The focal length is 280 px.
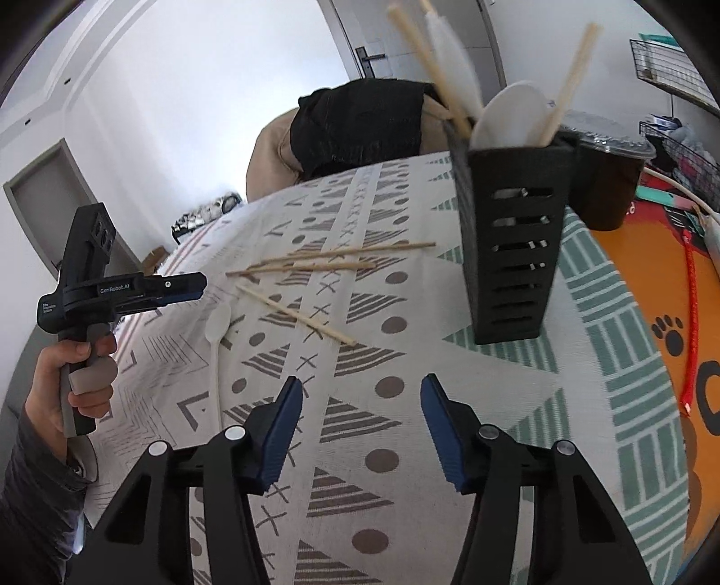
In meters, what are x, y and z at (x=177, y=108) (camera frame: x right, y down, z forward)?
(-1.272, -1.398, 1.217)

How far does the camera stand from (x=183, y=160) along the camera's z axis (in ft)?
5.06

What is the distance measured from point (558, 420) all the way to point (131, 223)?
3137 mm

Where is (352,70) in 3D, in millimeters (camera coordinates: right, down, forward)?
(-39, -1318, 1110)

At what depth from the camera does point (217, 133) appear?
4.646 ft

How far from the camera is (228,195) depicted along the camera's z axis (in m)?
1.71

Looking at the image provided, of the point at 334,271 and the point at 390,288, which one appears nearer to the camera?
the point at 390,288

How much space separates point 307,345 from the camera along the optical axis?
209mm

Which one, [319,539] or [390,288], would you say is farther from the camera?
[390,288]

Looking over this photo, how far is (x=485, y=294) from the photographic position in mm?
135

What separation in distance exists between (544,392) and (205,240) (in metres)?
0.57

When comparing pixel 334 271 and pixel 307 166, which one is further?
pixel 307 166

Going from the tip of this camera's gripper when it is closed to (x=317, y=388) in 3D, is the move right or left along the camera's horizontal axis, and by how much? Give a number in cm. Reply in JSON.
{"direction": "left", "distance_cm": 3.0}

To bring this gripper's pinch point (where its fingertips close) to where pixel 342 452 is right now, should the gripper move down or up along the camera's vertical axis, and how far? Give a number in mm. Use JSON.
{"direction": "down", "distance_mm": 46}

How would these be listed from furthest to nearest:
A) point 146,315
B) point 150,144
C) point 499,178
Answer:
point 150,144 → point 146,315 → point 499,178

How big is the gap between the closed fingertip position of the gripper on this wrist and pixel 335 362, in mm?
64

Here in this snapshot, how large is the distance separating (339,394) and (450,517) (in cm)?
10.2

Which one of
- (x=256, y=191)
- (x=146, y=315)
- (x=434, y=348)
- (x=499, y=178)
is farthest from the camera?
(x=256, y=191)

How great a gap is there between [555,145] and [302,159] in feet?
1.79

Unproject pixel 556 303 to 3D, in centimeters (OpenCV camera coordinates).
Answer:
(14.1, -0.4, 16.2)

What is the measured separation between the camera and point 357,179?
1.368 ft

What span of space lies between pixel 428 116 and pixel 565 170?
1.570 ft

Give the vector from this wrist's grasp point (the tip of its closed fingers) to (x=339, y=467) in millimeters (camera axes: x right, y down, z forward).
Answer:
(-13, 54, 9)

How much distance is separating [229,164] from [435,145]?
1710 mm

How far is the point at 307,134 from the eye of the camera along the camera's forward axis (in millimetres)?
479

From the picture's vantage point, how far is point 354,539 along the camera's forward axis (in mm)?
106

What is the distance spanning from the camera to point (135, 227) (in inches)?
78.21
